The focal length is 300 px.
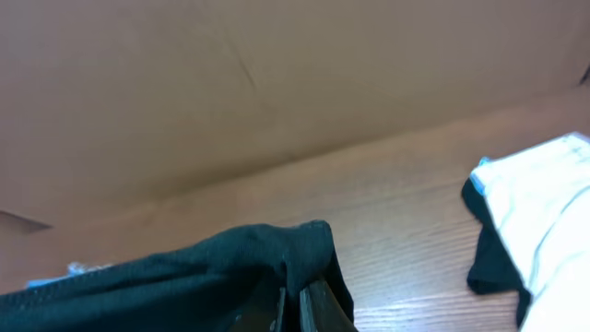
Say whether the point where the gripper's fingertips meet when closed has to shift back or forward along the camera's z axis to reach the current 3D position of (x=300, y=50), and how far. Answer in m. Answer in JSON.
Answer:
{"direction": "forward", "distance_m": 0.428}

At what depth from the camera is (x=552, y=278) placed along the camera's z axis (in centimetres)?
43.3

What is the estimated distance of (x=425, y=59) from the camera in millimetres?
566

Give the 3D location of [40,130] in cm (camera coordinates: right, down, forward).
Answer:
(-51.7, -7.0, 60.6)

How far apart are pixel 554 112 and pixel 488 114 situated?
117mm

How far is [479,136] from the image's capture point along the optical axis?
2.095ft

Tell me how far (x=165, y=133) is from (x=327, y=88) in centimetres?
36.2

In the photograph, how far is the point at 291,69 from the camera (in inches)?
21.83

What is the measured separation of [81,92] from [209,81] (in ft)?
0.770

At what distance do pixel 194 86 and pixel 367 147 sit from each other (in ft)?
1.349

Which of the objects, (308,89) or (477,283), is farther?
(308,89)

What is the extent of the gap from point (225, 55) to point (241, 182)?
14.07 inches

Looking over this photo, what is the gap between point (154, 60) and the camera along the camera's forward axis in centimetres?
50.6

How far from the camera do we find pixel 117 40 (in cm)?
47.0

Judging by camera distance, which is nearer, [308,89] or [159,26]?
[159,26]

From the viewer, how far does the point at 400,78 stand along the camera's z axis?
597 mm

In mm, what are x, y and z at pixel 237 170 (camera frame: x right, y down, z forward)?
(-145, 15, 789)

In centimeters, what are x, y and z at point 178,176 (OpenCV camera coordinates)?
(-30.0, 3.2, 78.7)

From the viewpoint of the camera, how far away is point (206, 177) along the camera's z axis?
803mm

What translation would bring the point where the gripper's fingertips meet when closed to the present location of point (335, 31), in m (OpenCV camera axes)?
(0.072, -0.258, 0.407)

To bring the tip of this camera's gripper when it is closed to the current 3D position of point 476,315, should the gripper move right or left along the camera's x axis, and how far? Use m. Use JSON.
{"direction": "right", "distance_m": 0.291}

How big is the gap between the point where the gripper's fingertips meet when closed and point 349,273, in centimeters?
51.6

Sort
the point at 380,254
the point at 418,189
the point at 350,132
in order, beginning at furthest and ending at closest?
the point at 350,132 → the point at 418,189 → the point at 380,254

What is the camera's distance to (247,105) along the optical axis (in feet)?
2.010

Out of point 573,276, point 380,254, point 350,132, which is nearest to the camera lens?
point 573,276

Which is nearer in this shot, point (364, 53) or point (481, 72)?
point (364, 53)

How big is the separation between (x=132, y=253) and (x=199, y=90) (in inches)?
19.12
